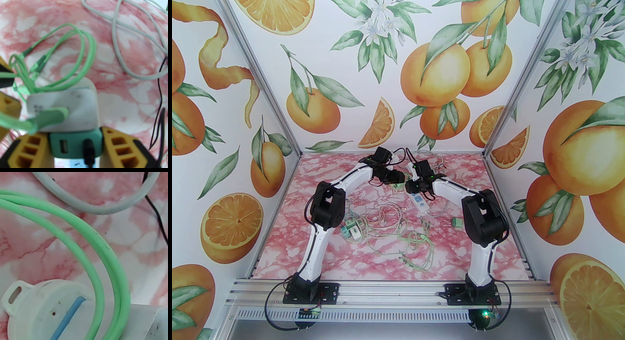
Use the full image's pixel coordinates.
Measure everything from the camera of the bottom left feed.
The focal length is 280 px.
more distant of the surface at (84, 325) / the surface at (47, 242):
surface at (47, 242)
farther one between the surface at (1, 322) and the surface at (113, 275):
surface at (1, 322)
range to the surface at (101, 263) (centimeters):
19.3
depth to the surface at (88, 320) (centimeters):
11.9
estimated depth of the surface at (69, 311) (centimeters):
12.7
dist the surface at (113, 275) to the surface at (69, 311) (centimeters):
3.5
